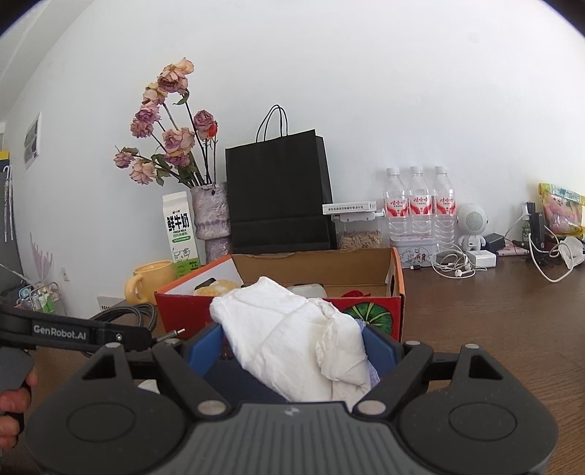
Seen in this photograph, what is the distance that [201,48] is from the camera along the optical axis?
0.677 metres

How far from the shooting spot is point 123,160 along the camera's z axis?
0.651m

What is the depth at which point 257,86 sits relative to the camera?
26.43 inches

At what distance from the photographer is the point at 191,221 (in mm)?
679

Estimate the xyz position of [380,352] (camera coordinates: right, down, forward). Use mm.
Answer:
(36, 37, 105)

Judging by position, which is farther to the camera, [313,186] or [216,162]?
[216,162]

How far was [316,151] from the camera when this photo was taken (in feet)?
1.856

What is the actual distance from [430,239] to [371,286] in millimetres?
191

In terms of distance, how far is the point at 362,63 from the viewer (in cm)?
57.3

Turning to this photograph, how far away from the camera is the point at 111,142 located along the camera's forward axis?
0.881m

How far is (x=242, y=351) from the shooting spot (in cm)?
12.4

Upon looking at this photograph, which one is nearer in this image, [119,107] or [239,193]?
[239,193]

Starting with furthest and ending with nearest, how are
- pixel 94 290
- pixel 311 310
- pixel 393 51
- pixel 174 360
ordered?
1. pixel 94 290
2. pixel 393 51
3. pixel 311 310
4. pixel 174 360

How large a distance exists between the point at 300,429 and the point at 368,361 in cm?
7.6

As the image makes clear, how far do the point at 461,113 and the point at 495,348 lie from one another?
614 millimetres

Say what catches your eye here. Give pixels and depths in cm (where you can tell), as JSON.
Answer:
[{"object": "braided cable", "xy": [141, 315]}, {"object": "red-and-orange cardboard box", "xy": [366, 307], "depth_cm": 26.0}, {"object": "crumpled white paper towel", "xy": [293, 336], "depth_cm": 12.6}]

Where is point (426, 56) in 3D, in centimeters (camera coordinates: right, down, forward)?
(36.2, -56.4, 51.3)

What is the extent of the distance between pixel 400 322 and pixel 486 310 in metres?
0.183
